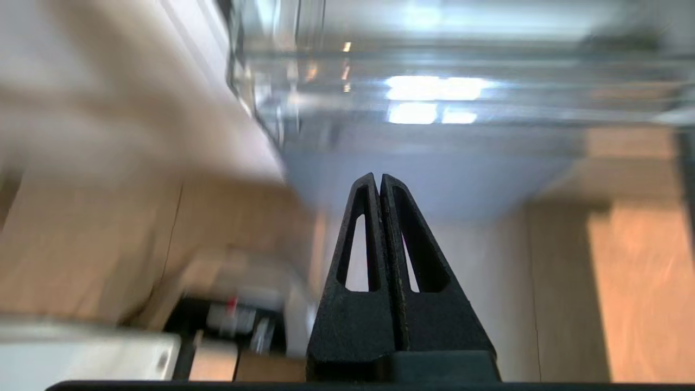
[request] depth from camera for the surface at column 162, row 366
[reply] 43.2 cm
[request] Give me the depth of the surface at column 471, row 118.
[reply] 55.0 cm
[request] At what distance from the camera does the surface at column 169, row 246 appear?
[reply] 122.5 cm
[request] The surface at column 458, row 23: more than 110 cm from the lens or not? Yes or no?
[reply] No
[request] What's the range from the camera to the surface at column 504, row 330?
[reply] 108.9 cm
[request] Depth estimate for the surface at column 213, row 320, please.
[reply] 92.3 cm
